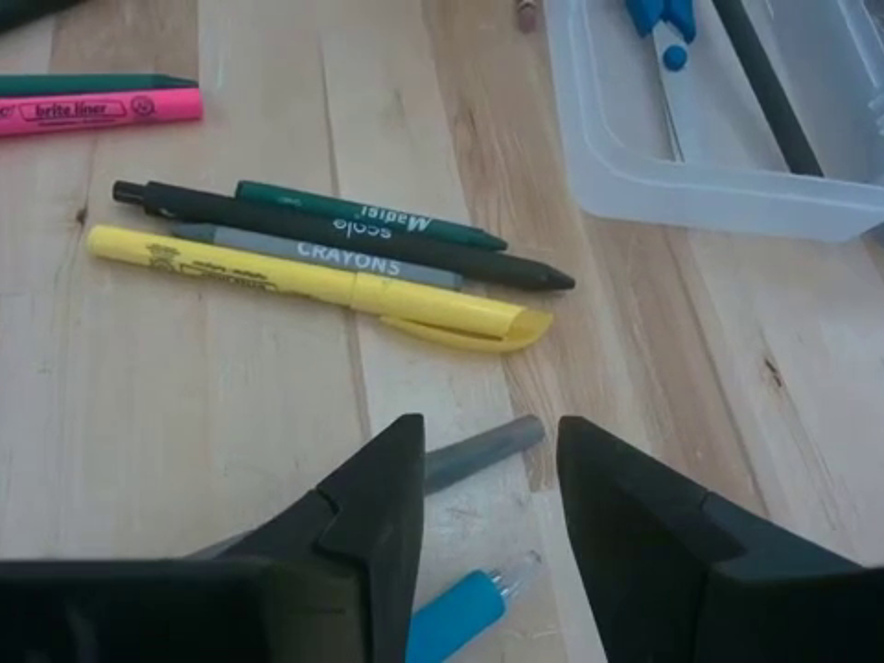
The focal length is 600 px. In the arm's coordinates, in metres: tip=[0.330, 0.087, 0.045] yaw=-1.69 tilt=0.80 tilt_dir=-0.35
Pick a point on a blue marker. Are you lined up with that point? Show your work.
Blue marker: pixel (463, 614)
Spot straight below the gripper: (423, 493)
Error right in the image ≈ 0.009 m
Error up in the image ≈ -0.030 m
Image right, in the arm's axes = (cos(yaw), sin(yaw)) = (cos(-1.69), sin(-1.69)) = (-0.119, -0.993)
Image up, in the arm's axes = (-sin(yaw), cos(yaw)) = (0.993, -0.119)
Move = error right * image right + error up * image up = 0.009 * (-0.119, -0.993) + (-0.030) * (0.993, -0.119) = (-0.031, -0.005) m
New position = tip + move = (0.330, 0.087) + (-0.031, -0.005) = (0.299, 0.082) m
Distance to move = sqrt((-0.031)^2 + (-0.005)^2) = 0.031 m
Lined up (within 0.02 m)? 0.031 >= 0.02, so no
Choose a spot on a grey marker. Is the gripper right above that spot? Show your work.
Grey marker: pixel (481, 448)
Spot straight below the gripper: (423, 493)
Error right in the image ≈ 0.016 m
Error up in the image ≈ 0.013 m
Image right, in the arm's axes = (cos(yaw), sin(yaw)) = (cos(-1.69), sin(-1.69)) = (-0.119, -0.993)
Image up, in the arm's axes = (-sin(yaw), cos(yaw)) = (0.993, -0.119)
Move = error right * image right + error up * image up = 0.016 * (-0.119, -0.993) + 0.013 * (0.993, -0.119) = (0.011, -0.017) m
New position = tip + move = (0.330, 0.087) + (0.011, -0.017) = (0.341, 0.070) m
Distance to move = sqrt(0.011^2 + (-0.017)^2) = 0.02025 m
Lined up (within 0.02 m)? 0.02025 >= 0.02, so no
